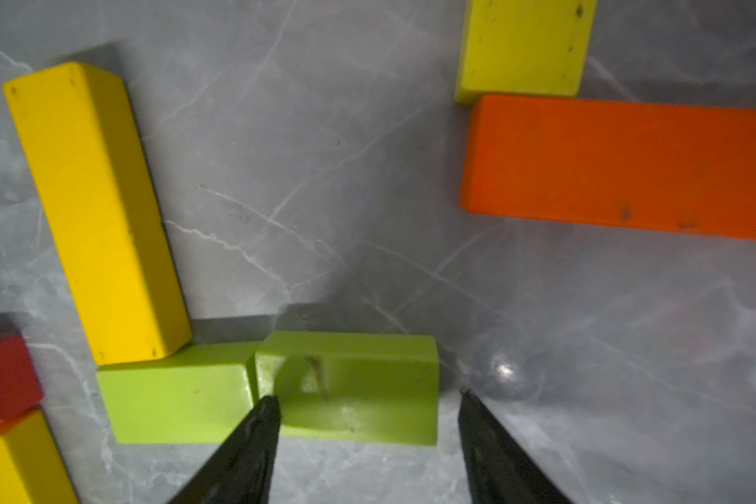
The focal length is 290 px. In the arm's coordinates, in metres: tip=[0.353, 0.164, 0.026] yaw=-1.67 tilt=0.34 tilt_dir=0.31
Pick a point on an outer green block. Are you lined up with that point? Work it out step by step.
Outer green block: pixel (350, 388)
Spot straight below the gripper: (357, 414)
Error right in the image ≈ -0.002 m
Error up in the image ≈ 0.011 m
Image right, in the arm's axes = (cos(yaw), sin(yaw)) = (cos(-1.67), sin(-1.67)) = (-0.099, -0.995)
Image up, in the arm's axes = (-sin(yaw), cos(yaw)) = (0.995, -0.099)
Move = error right · image right + error up · image up = -0.002 · (-0.099, -0.995) + 0.011 · (0.995, -0.099) = (0.011, 0.001) m
New position = tip + move = (0.353, 0.164) + (0.011, 0.001) = (0.364, 0.165) m
Length of the move = √(0.011² + 0.001²) = 0.011 m
Lined up (within 0.02 m)? 0.011 < 0.02, so yes
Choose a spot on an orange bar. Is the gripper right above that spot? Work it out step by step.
Orange bar: pixel (603, 163)
Spot straight below the gripper: (357, 414)
Error right in the image ≈ 0.064 m
Error up in the image ≈ 0.075 m
Image right, in the arm's axes = (cos(yaw), sin(yaw)) = (cos(-1.67), sin(-1.67)) = (-0.099, -0.995)
Image up, in the arm's axes = (-sin(yaw), cos(yaw)) = (0.995, -0.099)
Move = error right · image right + error up · image up = 0.064 · (-0.099, -0.995) + 0.075 · (0.995, -0.099) = (0.068, -0.071) m
New position = tip + move = (0.353, 0.164) + (0.068, -0.071) = (0.421, 0.093) m
Length of the move = √(0.068² + (-0.071)²) = 0.098 m
Lined up (within 0.02 m)? 0.098 ≥ 0.02, so no
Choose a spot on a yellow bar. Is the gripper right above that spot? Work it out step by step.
Yellow bar: pixel (94, 213)
Spot straight below the gripper: (357, 414)
Error right in the image ≈ -0.087 m
Error up in the image ≈ 0.061 m
Image right, in the arm's axes = (cos(yaw), sin(yaw)) = (cos(-1.67), sin(-1.67)) = (-0.099, -0.995)
Image up, in the arm's axes = (-sin(yaw), cos(yaw)) = (0.995, -0.099)
Move = error right · image right + error up · image up = -0.087 · (-0.099, -0.995) + 0.061 · (0.995, -0.099) = (0.069, 0.081) m
New position = tip + move = (0.353, 0.164) + (0.069, 0.081) = (0.422, 0.245) m
Length of the move = √(0.069² + 0.081²) = 0.106 m
Lined up (within 0.02 m)? 0.106 ≥ 0.02, so no
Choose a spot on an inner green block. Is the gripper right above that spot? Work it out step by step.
Inner green block: pixel (178, 394)
Spot straight below the gripper: (357, 414)
Error right in the image ≈ -0.064 m
Error up in the image ≈ 0.002 m
Image right, in the arm's axes = (cos(yaw), sin(yaw)) = (cos(-1.67), sin(-1.67)) = (-0.099, -0.995)
Image up, in the arm's axes = (-sin(yaw), cos(yaw)) = (0.995, -0.099)
Move = error right · image right + error up · image up = -0.064 · (-0.099, -0.995) + 0.002 · (0.995, -0.099) = (0.008, 0.063) m
New position = tip + move = (0.353, 0.164) + (0.008, 0.063) = (0.361, 0.227) m
Length of the move = √(0.008² + 0.063²) = 0.064 m
Lined up (within 0.02 m)? 0.064 ≥ 0.02, so no
